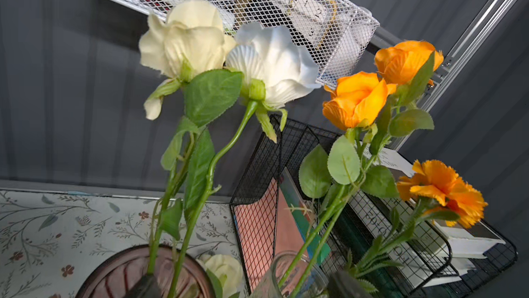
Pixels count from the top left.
1. As seen from the camera, a string stretched from the white rose at <185, 47> to the gripper would run in which direction, left or right?
right
2. If the image gets a direction arrow showing which way the gripper must move to reach the white rose at <185, 47>, does it point left or right?
left
